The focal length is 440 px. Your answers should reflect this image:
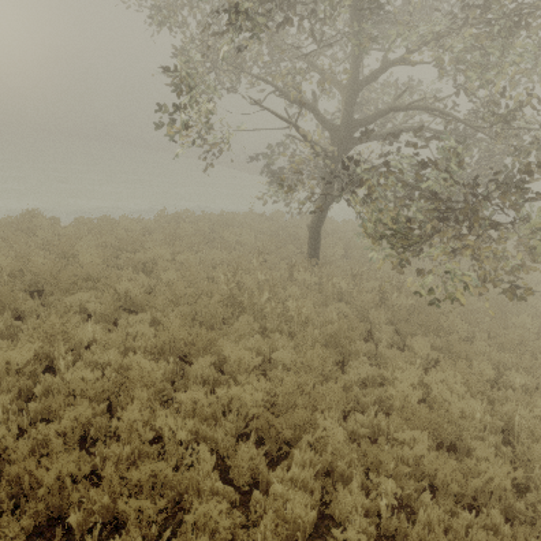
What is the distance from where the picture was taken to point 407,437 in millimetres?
6008

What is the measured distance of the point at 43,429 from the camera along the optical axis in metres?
5.13

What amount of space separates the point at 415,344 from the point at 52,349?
6.53 meters

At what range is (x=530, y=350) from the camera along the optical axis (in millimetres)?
9777

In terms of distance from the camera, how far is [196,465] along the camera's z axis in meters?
5.07

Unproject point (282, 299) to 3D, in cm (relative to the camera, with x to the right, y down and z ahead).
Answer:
(23, 68, 1058)

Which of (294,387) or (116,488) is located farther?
(294,387)

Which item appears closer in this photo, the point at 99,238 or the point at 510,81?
the point at 510,81

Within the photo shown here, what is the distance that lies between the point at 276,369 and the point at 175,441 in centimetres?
256

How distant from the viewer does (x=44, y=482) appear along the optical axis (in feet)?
13.7

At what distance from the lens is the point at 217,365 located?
24.6 feet

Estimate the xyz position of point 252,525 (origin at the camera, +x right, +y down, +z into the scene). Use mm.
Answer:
(-215, 2611, 4650)

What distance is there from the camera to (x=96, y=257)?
11.1 metres

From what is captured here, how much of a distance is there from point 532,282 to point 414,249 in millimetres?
8182

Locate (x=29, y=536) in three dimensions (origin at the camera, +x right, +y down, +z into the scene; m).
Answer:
(-2.38, 2.60, 4.23)

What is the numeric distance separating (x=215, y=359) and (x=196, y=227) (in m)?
8.64

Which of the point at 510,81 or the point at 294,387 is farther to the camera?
the point at 510,81

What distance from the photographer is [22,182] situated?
85.4 feet

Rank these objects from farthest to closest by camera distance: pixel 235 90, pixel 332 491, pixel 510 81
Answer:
pixel 235 90, pixel 510 81, pixel 332 491

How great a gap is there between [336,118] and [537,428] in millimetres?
12797

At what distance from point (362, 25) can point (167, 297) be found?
23.8 feet

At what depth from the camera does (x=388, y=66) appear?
10.9m

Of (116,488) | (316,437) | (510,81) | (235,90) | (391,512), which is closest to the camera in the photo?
(116,488)
